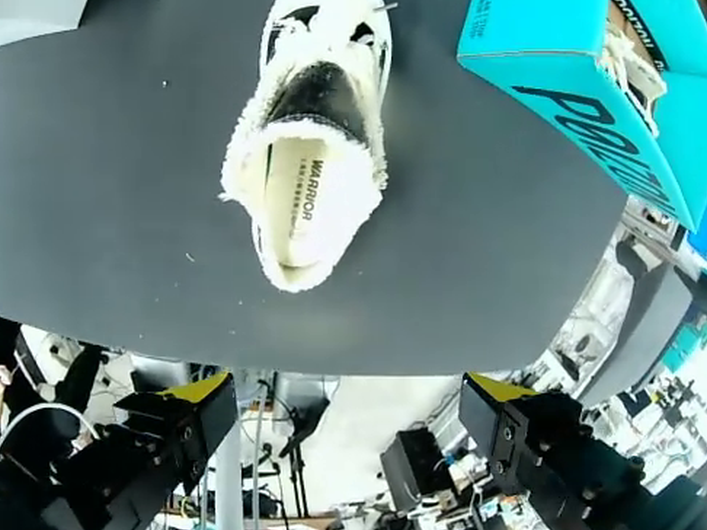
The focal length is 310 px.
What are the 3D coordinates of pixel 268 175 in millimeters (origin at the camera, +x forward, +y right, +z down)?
(224, -65, -69)

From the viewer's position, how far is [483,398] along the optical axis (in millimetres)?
89

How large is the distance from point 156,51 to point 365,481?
327.9cm

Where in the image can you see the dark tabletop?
(73,216)

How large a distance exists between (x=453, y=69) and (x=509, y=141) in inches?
3.97

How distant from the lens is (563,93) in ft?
0.547

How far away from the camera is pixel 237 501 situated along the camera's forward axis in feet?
2.258

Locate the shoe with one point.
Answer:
(309, 144)

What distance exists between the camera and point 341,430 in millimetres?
1836

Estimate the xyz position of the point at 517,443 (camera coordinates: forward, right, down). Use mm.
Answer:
(66, 45, 49)

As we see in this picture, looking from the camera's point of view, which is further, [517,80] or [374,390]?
[374,390]

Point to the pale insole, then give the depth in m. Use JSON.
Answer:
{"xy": [306, 201], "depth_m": 0.247}

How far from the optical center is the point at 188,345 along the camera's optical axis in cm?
32.2

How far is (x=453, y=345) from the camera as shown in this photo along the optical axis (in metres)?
0.420

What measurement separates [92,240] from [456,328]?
0.458 meters

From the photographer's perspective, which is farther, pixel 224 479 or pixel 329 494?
pixel 329 494

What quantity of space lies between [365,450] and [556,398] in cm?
244.9

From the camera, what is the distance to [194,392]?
81 millimetres

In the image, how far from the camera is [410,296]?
352 millimetres

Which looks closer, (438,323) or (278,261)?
(278,261)
